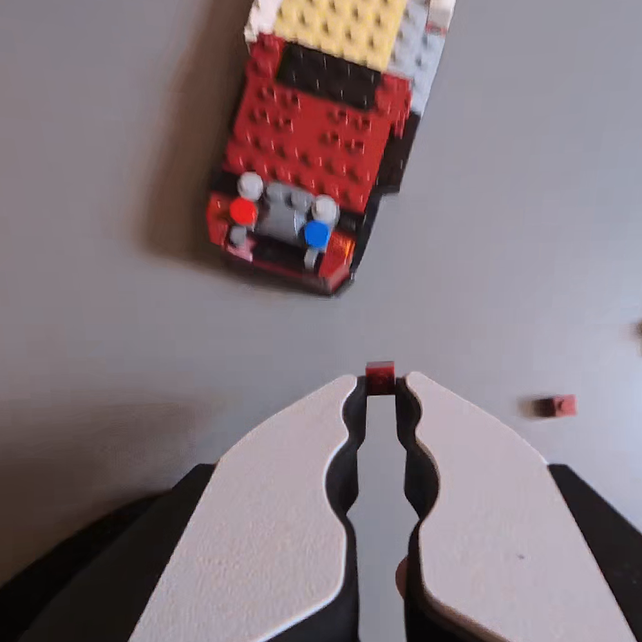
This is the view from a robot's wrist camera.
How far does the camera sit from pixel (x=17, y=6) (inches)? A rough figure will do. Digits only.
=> 9
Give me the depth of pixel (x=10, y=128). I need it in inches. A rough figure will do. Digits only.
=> 9
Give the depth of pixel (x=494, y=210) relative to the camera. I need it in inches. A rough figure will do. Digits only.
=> 8
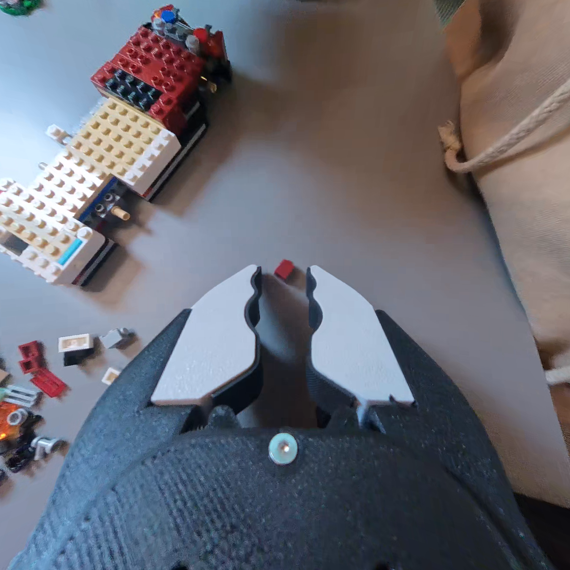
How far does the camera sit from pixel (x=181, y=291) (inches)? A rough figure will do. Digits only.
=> 6
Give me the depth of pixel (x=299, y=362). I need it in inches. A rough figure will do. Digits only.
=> 5
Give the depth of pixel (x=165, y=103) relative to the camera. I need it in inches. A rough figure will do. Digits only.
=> 5
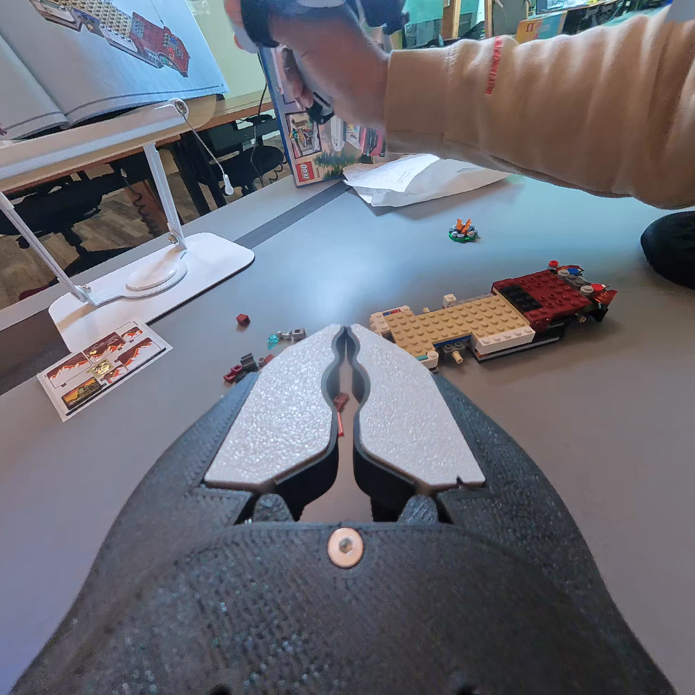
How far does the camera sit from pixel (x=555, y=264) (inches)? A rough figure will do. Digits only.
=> 11
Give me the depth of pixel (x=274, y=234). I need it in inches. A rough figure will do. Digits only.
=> 17
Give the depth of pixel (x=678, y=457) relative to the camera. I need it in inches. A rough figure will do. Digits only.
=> 6
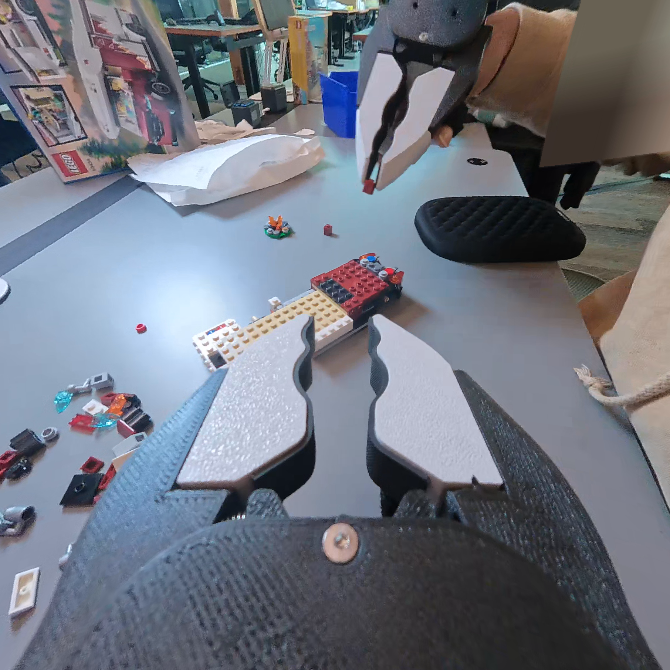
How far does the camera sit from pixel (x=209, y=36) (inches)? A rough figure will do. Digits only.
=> 96
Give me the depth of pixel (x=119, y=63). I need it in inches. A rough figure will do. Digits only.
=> 17
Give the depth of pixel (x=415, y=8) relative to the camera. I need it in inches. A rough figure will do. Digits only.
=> 9
